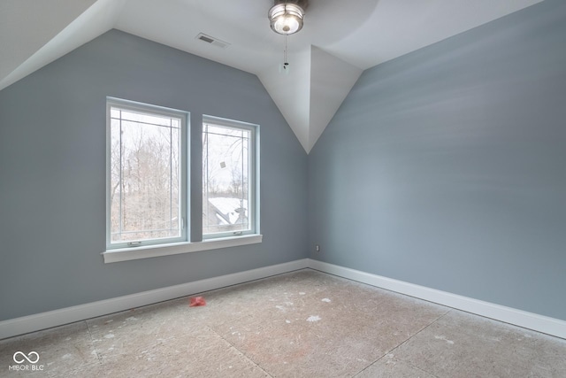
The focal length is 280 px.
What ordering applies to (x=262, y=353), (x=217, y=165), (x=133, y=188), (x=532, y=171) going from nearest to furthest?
(x=262, y=353), (x=532, y=171), (x=133, y=188), (x=217, y=165)

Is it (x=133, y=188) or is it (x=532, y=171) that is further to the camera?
(x=133, y=188)

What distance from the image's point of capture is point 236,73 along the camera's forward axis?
12.2 feet

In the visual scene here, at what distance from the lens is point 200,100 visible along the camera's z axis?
3.38 meters

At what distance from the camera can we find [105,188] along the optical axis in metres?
2.76

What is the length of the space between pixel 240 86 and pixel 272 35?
94cm

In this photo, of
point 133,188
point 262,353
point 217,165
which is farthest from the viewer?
point 217,165

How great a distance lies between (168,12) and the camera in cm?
256

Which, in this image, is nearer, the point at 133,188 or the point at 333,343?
the point at 333,343

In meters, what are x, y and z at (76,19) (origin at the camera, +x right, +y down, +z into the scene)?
(-1.43, -1.17, 1.93)

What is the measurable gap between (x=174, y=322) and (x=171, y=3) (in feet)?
9.36

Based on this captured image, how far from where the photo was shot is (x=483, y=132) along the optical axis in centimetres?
276

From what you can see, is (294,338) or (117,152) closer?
(294,338)

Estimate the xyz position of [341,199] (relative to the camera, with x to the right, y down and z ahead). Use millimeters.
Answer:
(842, 152, 3990)

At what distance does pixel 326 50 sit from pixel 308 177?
6.17 feet

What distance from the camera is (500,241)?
2648 millimetres

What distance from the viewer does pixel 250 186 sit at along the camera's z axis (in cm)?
397

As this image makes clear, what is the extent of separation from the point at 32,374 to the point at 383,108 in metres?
4.07

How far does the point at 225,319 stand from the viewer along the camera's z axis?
264 cm

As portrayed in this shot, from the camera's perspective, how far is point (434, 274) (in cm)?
307

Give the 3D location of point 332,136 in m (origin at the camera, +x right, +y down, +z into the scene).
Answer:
(0.72, -0.77, 4.11)

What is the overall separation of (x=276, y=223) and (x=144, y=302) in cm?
192

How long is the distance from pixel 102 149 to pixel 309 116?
2.49 meters
